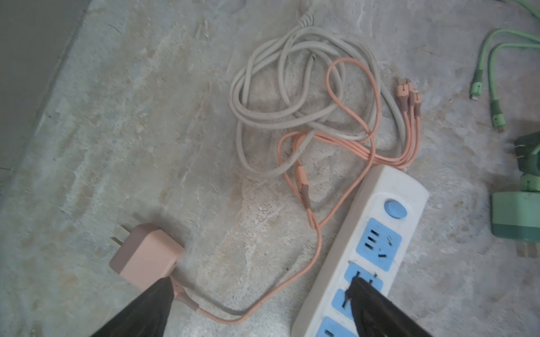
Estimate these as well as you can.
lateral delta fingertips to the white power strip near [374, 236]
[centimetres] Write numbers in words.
Ten centimetres right
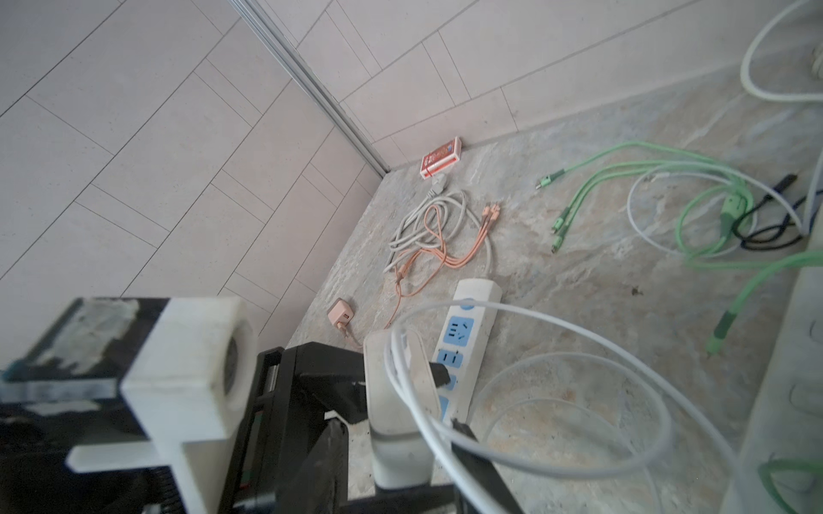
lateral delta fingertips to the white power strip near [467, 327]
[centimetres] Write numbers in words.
Nine centimetres right
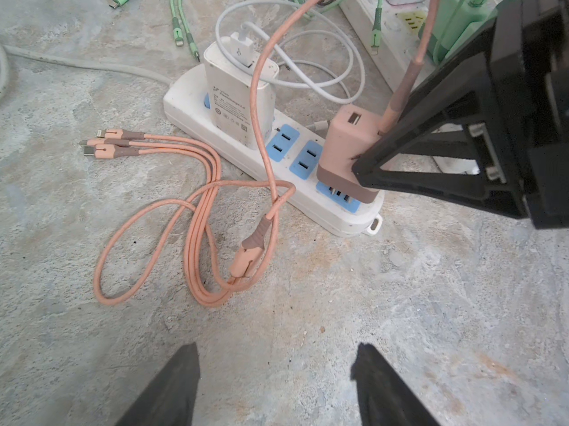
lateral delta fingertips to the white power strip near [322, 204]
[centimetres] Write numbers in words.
Three centimetres right
